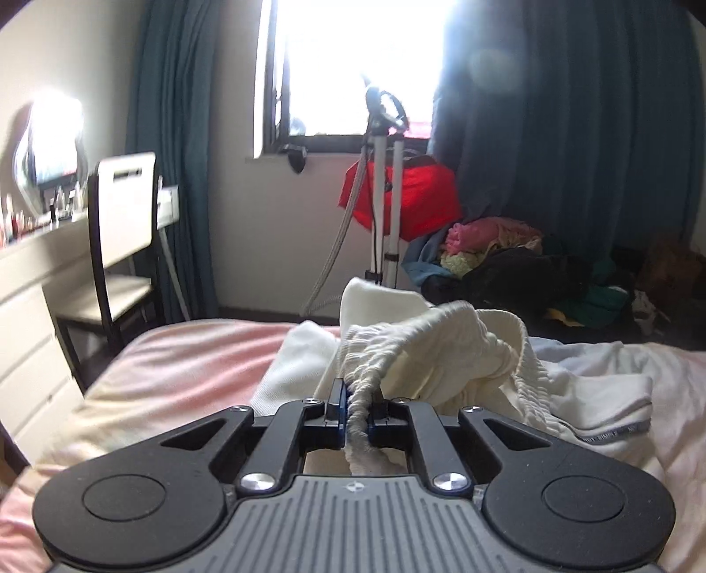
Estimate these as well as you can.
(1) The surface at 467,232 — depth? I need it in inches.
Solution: Maybe 42.9 inches.
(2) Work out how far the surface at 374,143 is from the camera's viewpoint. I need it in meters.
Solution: I'd estimate 0.841 meters.
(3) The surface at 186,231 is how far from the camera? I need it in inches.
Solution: Close to 60.2 inches.
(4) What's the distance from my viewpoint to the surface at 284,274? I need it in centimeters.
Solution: Maybe 162.0 centimeters.
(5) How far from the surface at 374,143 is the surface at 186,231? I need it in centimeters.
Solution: My estimate is 116.8 centimeters.
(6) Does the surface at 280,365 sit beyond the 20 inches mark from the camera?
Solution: nope
